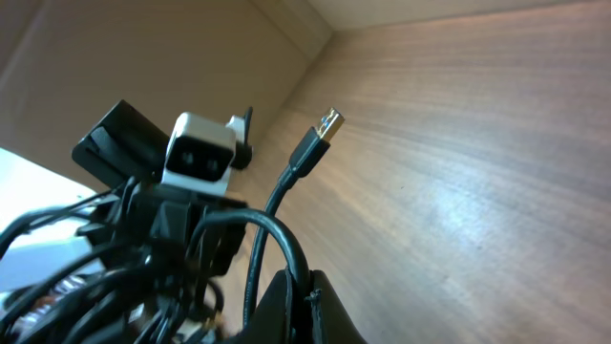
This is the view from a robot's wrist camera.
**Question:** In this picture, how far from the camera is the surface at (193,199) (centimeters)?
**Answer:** Roughly 23.9 cm.

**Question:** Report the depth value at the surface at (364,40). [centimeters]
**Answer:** Roughly 76.3 cm.

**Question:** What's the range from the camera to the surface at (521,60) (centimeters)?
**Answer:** Roughly 40.2 cm.

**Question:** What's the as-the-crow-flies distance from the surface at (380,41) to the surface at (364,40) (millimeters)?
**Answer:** Roughly 73 mm.

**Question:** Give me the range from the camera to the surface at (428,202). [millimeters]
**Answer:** Roughly 405 mm.

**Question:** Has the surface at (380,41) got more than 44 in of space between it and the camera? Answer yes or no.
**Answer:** No.

